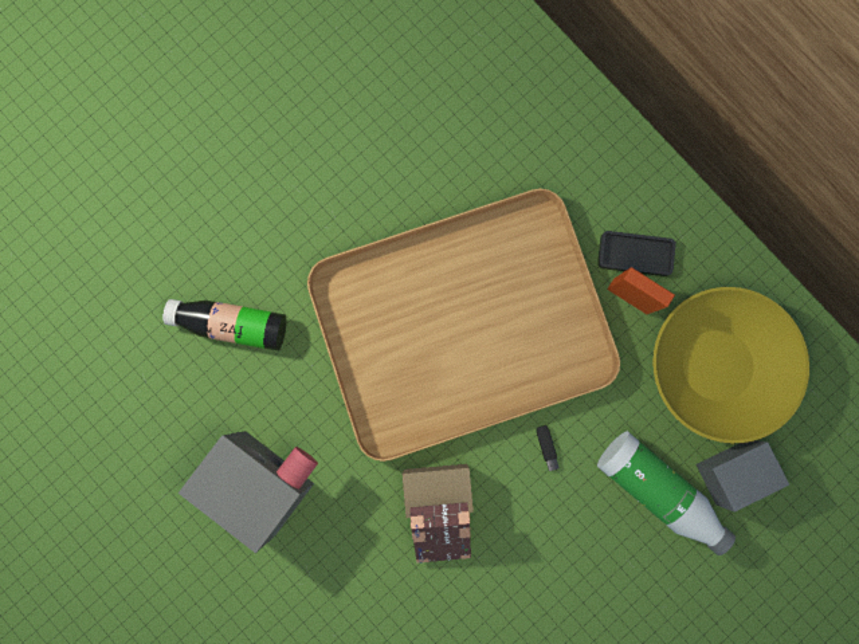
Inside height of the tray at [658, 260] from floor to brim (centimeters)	0.8 cm
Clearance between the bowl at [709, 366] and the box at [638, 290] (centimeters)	1.3 cm
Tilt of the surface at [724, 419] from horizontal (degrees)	38 degrees
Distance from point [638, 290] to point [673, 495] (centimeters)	22.6 cm
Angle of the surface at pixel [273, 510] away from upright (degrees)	90 degrees
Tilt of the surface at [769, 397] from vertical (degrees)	52 degrees
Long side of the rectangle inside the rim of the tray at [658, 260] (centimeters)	7.9 cm
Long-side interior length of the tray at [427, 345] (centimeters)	30.9 cm
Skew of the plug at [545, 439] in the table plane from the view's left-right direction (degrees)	74 degrees
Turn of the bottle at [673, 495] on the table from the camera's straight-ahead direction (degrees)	48 degrees
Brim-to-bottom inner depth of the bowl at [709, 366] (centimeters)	3.7 cm
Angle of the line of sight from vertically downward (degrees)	6 degrees
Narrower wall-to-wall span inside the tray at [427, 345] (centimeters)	23.8 cm
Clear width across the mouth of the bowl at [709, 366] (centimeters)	16.7 cm
